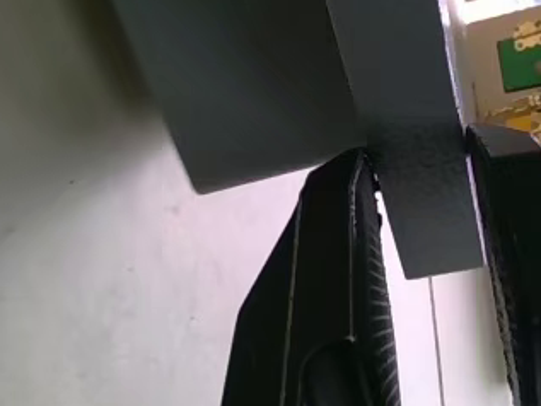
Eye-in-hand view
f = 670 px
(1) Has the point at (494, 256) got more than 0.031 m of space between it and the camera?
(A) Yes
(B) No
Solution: A
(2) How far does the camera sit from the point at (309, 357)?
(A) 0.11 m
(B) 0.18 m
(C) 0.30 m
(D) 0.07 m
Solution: D
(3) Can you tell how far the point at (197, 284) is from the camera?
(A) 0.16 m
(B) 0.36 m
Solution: A
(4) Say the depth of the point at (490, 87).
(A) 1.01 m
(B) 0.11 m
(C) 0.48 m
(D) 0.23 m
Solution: C
